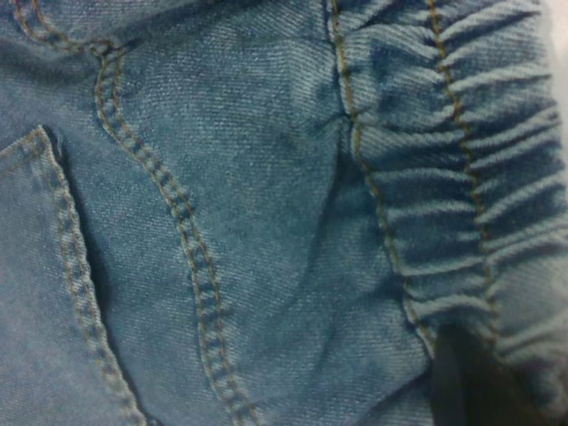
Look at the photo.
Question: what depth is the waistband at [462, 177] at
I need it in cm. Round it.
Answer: Roughly 12 cm

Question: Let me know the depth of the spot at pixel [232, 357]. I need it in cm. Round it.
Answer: Roughly 15 cm

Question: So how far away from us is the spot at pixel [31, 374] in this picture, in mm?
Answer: Roughly 191 mm

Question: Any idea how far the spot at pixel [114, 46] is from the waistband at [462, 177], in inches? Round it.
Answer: Roughly 4 in

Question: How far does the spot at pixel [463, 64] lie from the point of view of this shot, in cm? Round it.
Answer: Roughly 11 cm

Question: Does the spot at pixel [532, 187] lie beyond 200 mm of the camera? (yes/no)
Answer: No

